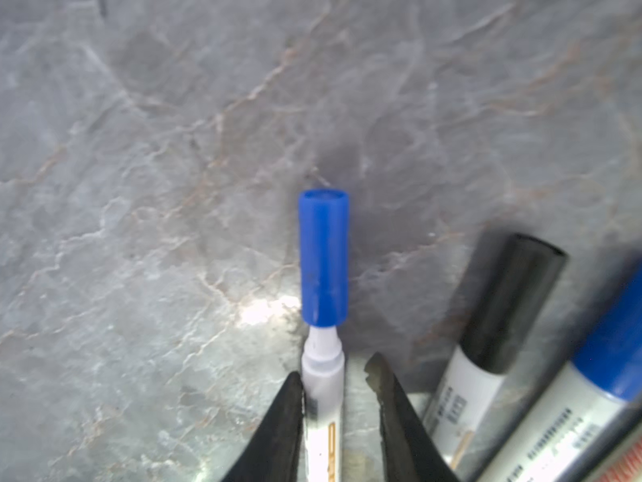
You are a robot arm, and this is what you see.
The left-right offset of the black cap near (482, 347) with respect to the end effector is 0.040 meters right.
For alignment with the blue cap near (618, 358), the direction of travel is right.
